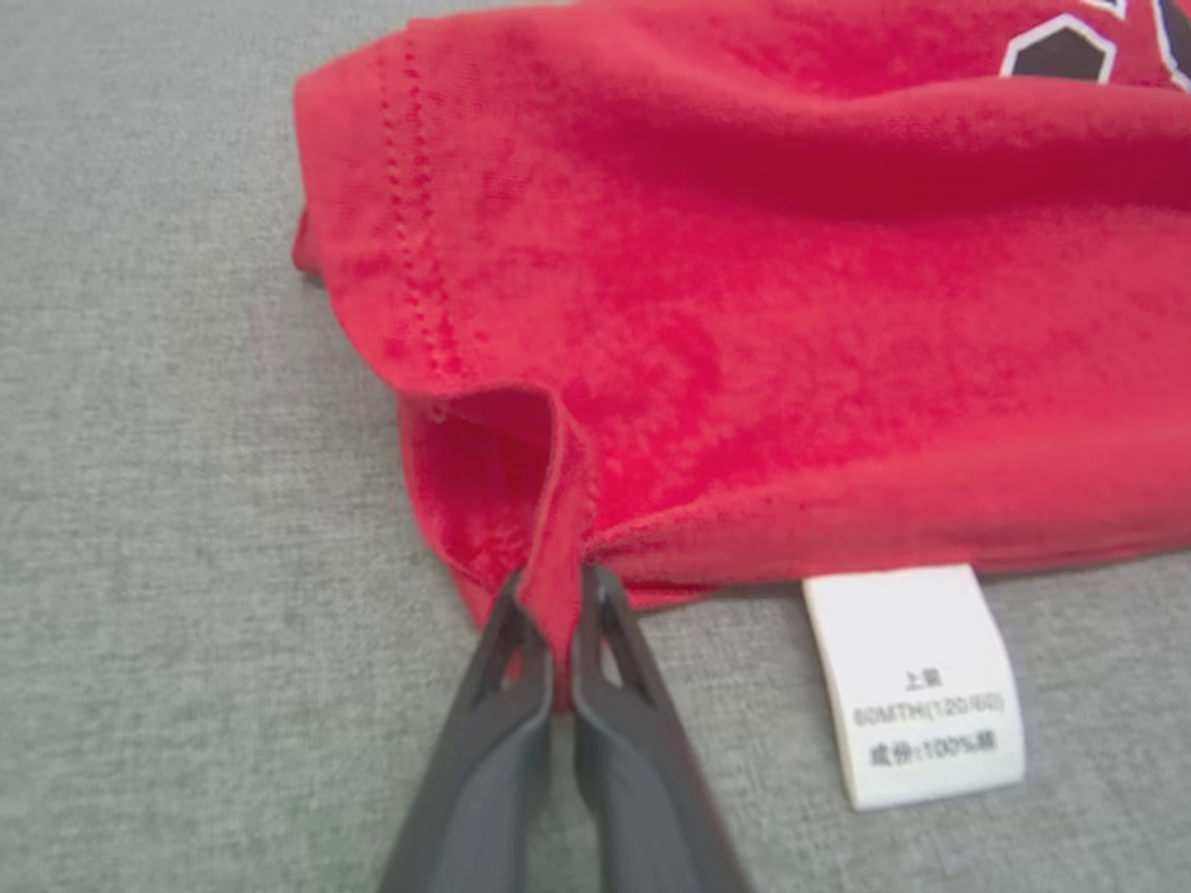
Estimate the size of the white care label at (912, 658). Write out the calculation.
Physical span ≈ 3.2 cm
Edges: (894, 571), (943, 797)
Span in the image = sqrt((943 - 894)^2 + (797 - 571)^2) = 231 px
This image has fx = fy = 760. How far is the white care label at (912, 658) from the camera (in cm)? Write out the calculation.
Distance = focal length * physical span / span in the image = 760 * 3.2 / 231 = 10.5 cm
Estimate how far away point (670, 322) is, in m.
0.12
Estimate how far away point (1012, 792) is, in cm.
10.4
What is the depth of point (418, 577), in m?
0.11
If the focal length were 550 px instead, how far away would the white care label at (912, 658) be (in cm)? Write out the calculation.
Distance = focal length * physical span / span in the image = 550 * 3.2 / 231 = 7.6 cm
